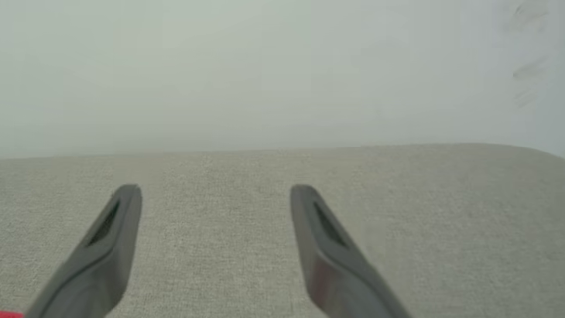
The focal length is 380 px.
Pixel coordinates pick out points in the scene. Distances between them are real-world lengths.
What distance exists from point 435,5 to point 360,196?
330mm

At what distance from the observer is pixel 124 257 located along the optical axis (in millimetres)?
80

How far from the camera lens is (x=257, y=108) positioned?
0.617 metres

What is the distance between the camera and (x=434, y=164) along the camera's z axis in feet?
1.444

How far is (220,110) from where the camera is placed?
0.614m

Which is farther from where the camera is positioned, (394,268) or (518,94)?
(518,94)

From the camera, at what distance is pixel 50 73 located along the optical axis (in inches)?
22.40

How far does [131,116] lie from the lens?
611mm

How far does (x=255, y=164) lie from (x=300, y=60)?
21.8cm

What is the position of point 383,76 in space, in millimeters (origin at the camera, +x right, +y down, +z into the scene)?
(147, -122, 606)

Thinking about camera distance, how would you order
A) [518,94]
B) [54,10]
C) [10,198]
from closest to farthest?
[10,198] < [54,10] < [518,94]

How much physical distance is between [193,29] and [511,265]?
1.545 feet

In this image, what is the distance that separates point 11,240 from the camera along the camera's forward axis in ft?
1.025

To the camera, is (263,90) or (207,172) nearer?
(207,172)

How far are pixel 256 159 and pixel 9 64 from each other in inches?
18.02

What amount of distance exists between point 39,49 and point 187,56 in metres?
0.241

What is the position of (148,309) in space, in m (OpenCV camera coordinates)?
(-0.095, 0.109, 0.257)

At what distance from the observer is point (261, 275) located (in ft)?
0.944

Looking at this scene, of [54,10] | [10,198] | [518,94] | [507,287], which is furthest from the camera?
[518,94]

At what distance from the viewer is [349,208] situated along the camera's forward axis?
36.1 centimetres

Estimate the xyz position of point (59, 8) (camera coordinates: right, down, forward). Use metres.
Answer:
(-0.332, -0.228, 0.522)

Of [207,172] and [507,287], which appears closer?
[507,287]

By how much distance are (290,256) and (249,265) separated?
3.4 cm
